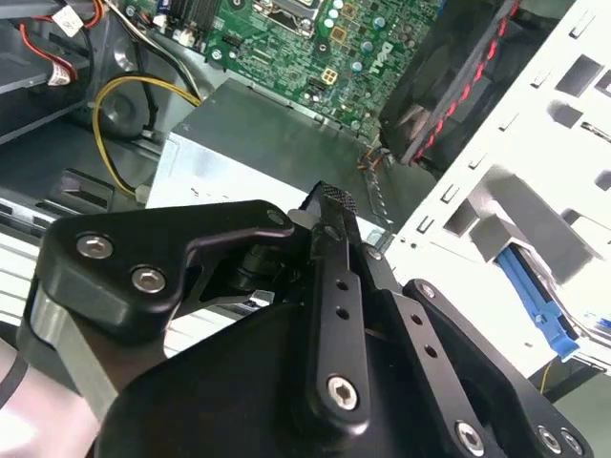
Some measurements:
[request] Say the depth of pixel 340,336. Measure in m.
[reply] 0.078 metres or so.
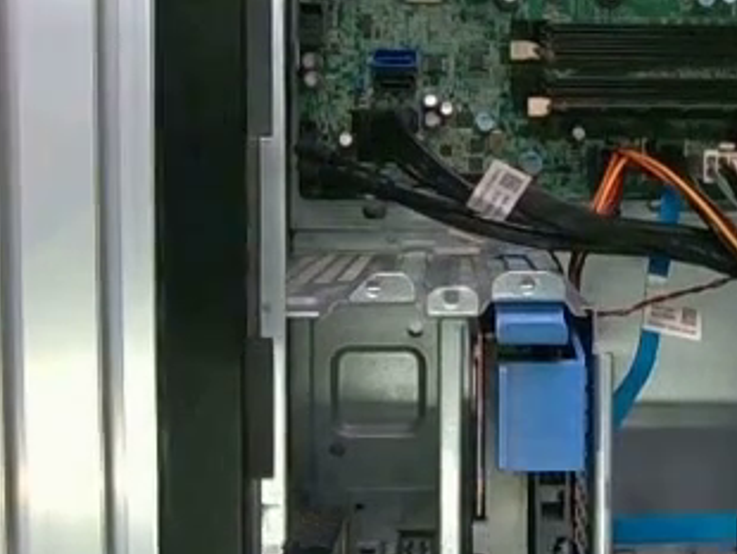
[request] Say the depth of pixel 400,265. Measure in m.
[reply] 0.301 metres or so.
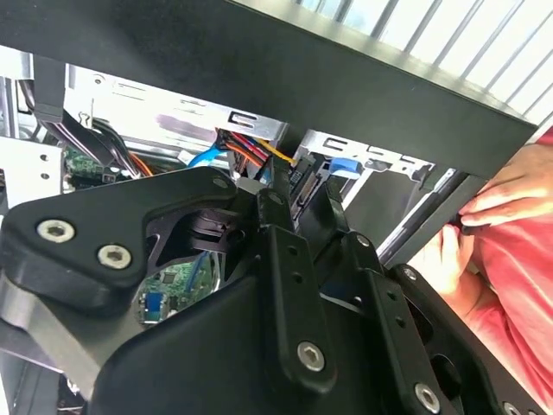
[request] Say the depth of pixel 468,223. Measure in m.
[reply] 0.451 metres or so.
